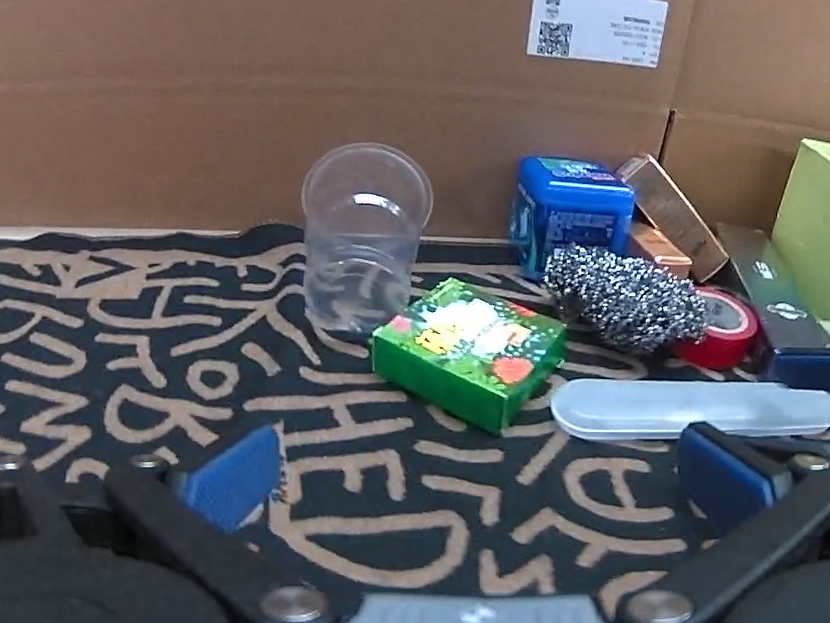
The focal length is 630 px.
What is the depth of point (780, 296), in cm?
32.0
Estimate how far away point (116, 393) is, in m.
0.215
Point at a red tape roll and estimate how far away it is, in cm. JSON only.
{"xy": [722, 327], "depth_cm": 29.2}
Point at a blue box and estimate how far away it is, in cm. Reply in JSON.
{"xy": [571, 218], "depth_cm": 32.3}
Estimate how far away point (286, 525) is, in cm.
18.5
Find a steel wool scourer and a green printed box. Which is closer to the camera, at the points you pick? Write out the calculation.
Steel wool scourer: pixel (622, 300), depth: about 27.6 cm
Green printed box: pixel (468, 348), depth: about 24.8 cm
Comparison: 24.8 < 27.6
Closer to the camera: green printed box
